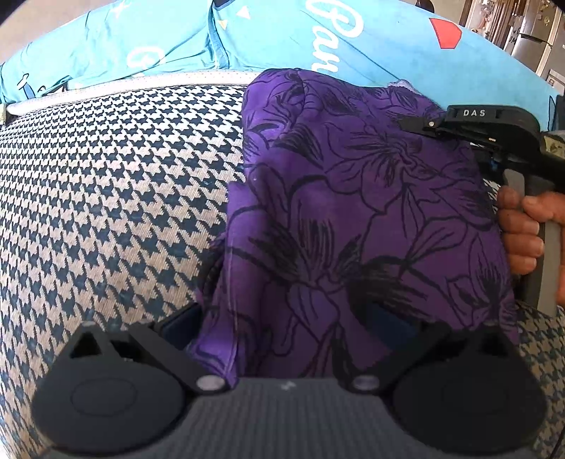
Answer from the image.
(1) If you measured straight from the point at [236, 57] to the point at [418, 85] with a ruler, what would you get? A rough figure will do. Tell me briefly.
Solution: About 268 mm apart.
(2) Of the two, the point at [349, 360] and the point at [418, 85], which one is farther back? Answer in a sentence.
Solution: The point at [418, 85], it's more distant.
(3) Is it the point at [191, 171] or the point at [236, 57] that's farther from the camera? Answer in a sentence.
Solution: The more distant is the point at [236, 57].
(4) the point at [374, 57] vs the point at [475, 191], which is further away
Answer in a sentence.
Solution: The point at [374, 57] is further away.
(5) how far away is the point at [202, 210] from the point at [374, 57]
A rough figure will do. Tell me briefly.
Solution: Approximately 317 mm.
